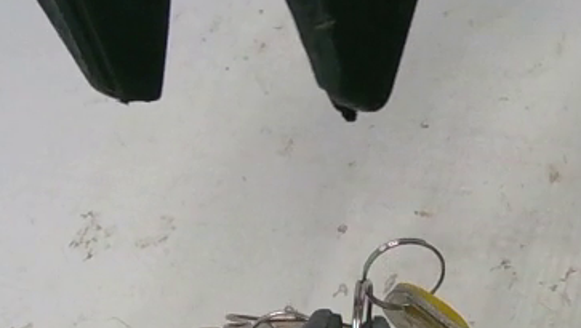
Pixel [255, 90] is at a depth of 18.1 inches.
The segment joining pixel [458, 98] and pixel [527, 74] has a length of 1.6 inches.
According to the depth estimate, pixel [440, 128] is 14.8 inches from the camera.
